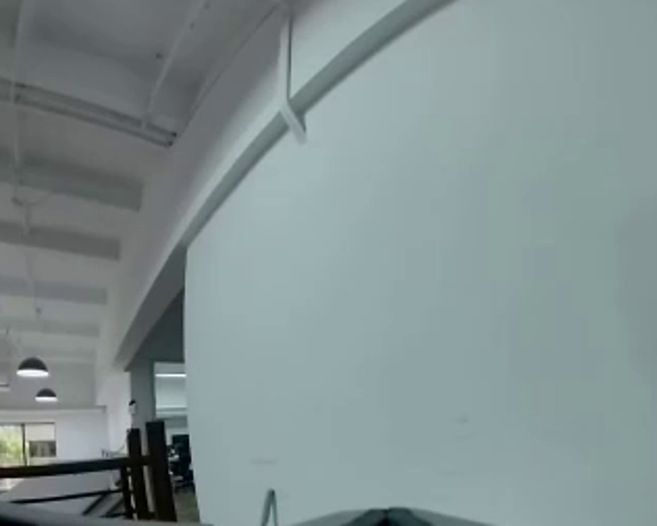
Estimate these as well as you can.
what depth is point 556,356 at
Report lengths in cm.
approx. 34 cm
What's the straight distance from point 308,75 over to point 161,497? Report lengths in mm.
approx. 2718 mm
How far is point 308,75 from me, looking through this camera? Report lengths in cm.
approx. 100 cm
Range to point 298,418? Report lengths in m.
approx. 0.70 m
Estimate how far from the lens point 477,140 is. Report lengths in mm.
approx. 538 mm
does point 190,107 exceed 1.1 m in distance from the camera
yep
